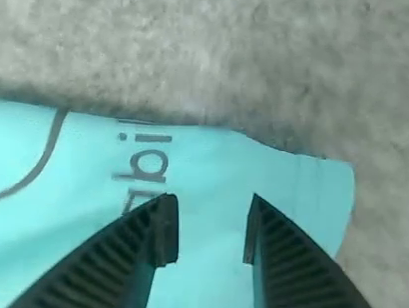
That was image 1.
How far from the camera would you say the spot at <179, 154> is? Approximately 5.9 inches.
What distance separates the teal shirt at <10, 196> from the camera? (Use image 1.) Approximately 5.8 inches.
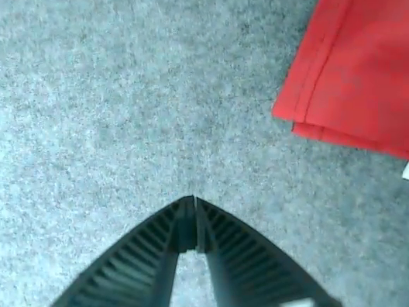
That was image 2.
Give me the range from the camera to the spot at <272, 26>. Approximately 8.3 inches.
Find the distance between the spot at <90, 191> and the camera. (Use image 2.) Approximately 9.8 inches.
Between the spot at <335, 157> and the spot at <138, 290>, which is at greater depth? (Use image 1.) The spot at <335, 157>.
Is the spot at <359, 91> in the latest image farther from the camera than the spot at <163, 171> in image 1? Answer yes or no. Yes.
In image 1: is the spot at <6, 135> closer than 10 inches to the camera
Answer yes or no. Yes.
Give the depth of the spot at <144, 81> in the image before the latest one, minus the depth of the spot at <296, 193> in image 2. -3.2 inches.
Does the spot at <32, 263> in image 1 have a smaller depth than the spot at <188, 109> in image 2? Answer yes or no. Yes.
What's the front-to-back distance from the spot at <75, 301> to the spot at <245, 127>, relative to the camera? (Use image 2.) Approximately 5.6 inches.
